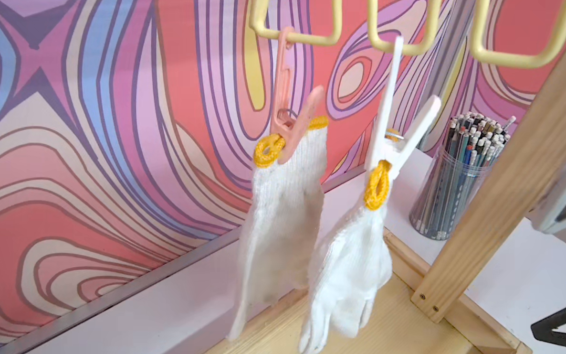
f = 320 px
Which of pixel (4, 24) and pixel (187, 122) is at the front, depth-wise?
pixel (4, 24)
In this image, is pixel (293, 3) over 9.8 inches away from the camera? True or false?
True
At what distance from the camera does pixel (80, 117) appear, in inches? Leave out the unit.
13.6
